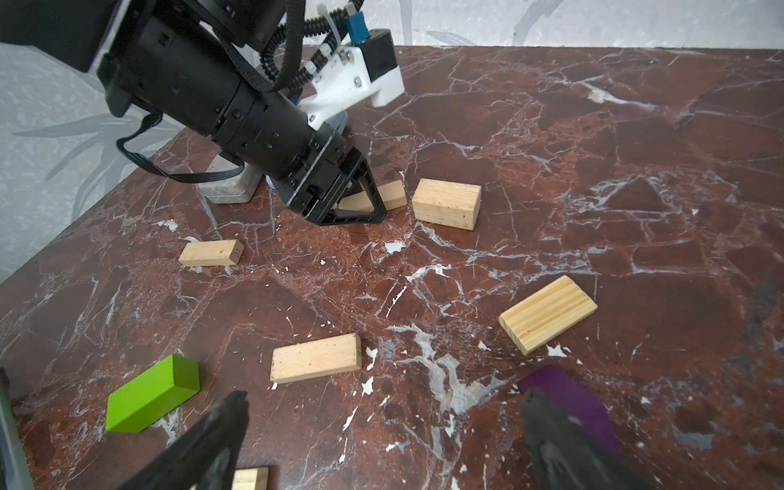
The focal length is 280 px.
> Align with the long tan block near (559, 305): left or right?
Right
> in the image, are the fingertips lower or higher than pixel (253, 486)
Higher
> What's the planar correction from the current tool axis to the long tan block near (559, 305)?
133 millimeters right, 40 millimeters down
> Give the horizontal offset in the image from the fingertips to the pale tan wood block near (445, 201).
63 millimeters right
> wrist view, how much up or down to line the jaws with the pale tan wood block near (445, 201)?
6 millimeters up
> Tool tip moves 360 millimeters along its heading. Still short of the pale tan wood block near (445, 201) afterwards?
Nope
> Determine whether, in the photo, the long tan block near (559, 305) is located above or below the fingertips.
Above
